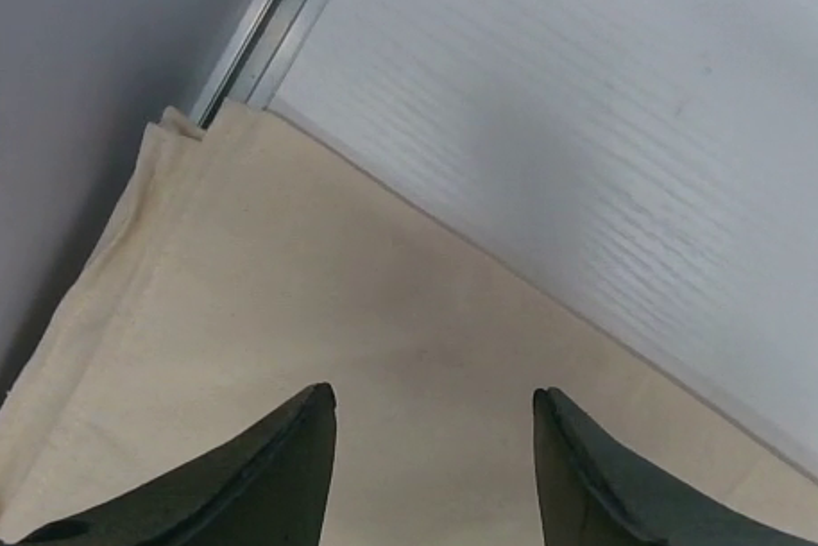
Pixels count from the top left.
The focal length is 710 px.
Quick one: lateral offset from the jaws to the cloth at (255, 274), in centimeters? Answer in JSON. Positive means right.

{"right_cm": -5.2}

